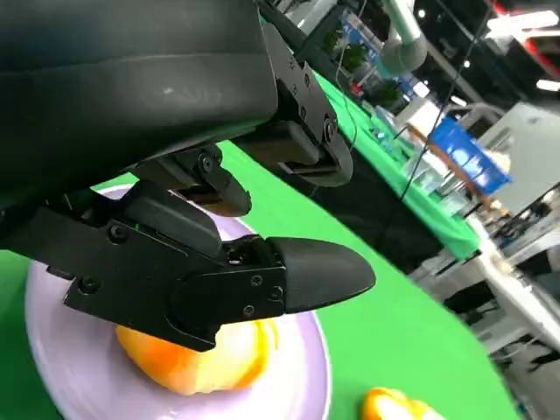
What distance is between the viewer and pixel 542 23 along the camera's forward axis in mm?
4714

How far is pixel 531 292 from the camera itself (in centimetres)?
117.1

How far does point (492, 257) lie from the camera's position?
40.95 inches

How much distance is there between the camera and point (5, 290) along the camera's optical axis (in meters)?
0.162

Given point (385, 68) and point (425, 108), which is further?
point (425, 108)

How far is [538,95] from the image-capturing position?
16.734 ft

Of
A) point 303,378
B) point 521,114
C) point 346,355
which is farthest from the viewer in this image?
point 521,114

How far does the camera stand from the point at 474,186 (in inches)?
35.75

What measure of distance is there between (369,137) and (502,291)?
0.587 metres

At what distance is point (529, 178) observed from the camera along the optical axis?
1136mm

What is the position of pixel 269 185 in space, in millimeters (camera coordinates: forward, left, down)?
(470, 20, -36)

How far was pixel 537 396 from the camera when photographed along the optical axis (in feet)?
8.219

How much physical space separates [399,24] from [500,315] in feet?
3.568

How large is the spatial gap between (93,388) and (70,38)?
6.17 inches

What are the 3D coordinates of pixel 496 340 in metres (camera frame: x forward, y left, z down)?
(1.192, -0.740, 0.455)

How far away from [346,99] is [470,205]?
455mm

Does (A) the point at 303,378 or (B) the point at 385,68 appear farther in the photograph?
(B) the point at 385,68

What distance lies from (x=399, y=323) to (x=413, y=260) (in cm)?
54.2

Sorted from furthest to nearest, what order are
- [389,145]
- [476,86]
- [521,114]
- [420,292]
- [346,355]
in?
[476,86] > [521,114] > [389,145] > [420,292] > [346,355]

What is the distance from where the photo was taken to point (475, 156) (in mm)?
873

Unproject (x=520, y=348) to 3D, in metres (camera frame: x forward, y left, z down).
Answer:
(2.721, -1.881, 1.104)

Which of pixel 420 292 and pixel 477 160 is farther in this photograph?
pixel 477 160

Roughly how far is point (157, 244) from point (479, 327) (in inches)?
52.09
